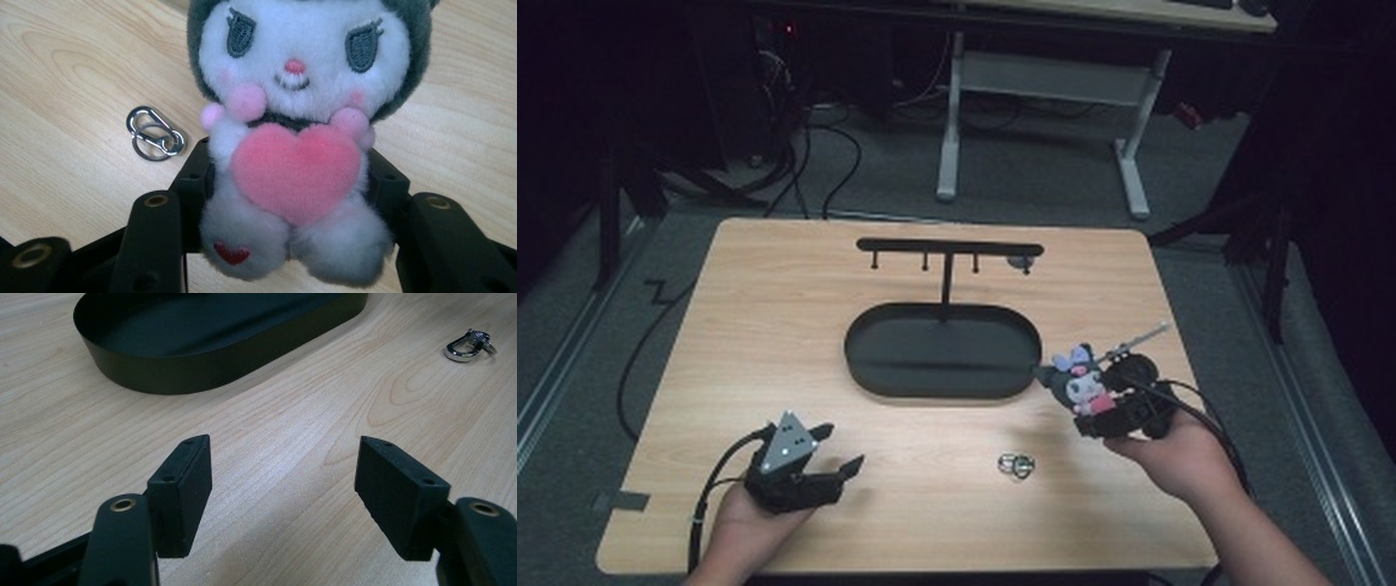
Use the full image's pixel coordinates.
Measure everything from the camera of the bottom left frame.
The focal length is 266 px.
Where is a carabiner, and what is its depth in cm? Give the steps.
Pixel: (467, 346)
Opposite edges: (445, 352), (490, 339)
Size in pixels = sqrt((490 - 445)**2 + (352 - 339)**2) = 47 px
Real size ~ 4.0 cm
Depth = focal length * real size / size in pixels = 266 * 4.0 / 47 = 22.6 cm
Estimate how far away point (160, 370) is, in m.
0.17
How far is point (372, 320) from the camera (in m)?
0.26
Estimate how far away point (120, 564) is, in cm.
4.9
